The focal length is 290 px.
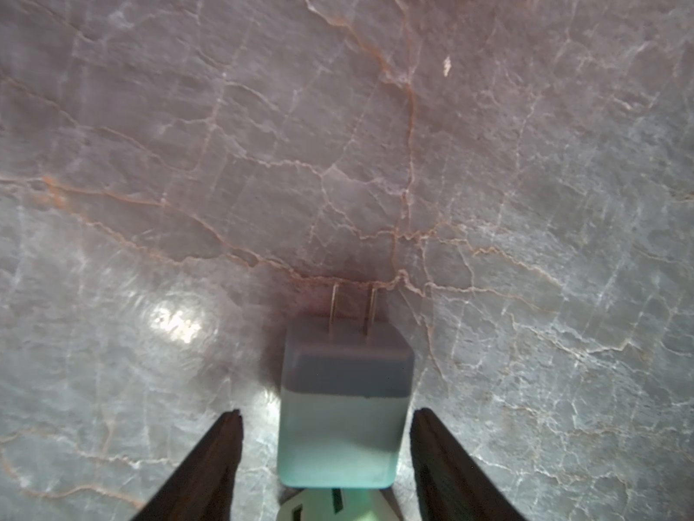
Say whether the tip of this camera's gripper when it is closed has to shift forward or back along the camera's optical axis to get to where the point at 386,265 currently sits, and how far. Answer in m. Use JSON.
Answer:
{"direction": "forward", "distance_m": 0.018}

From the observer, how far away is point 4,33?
0.082 metres

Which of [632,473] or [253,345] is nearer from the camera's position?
[253,345]

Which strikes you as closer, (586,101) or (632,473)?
(586,101)

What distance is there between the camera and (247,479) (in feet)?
0.381

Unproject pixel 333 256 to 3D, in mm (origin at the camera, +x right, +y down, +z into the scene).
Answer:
(-6, -1, 109)

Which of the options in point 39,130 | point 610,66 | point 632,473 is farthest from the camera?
point 632,473

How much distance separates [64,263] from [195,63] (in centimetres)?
7.8

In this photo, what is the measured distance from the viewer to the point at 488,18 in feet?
0.350

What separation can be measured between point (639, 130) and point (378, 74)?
10.6cm

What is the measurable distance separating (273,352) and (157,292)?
0.154 feet

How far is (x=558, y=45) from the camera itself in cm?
11.2

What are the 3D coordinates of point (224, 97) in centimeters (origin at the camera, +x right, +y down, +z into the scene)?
(-4.2, -5.2, 9.6)

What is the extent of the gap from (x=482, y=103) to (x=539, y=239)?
0.055 meters

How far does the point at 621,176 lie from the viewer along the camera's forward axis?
0.407 ft

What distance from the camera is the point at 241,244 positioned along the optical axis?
10.3 cm

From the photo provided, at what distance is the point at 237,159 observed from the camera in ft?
0.325

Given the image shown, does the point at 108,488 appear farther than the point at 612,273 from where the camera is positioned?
No

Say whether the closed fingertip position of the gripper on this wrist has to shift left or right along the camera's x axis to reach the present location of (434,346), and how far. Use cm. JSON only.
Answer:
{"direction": "right", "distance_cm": 4.2}

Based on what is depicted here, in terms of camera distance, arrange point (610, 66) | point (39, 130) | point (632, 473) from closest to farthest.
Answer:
point (39, 130) → point (610, 66) → point (632, 473)

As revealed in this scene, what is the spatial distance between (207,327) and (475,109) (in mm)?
124

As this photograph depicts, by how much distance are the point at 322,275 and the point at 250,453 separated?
73mm

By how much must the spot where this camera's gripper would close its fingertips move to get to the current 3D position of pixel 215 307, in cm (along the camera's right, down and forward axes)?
(-4.2, -3.3, 0.9)

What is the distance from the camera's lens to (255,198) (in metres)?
0.102

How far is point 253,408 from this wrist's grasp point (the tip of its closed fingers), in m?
0.035

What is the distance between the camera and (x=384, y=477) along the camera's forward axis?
9.7 centimetres

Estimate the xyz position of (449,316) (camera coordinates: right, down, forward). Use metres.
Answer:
(0.040, 0.021, 0.121)
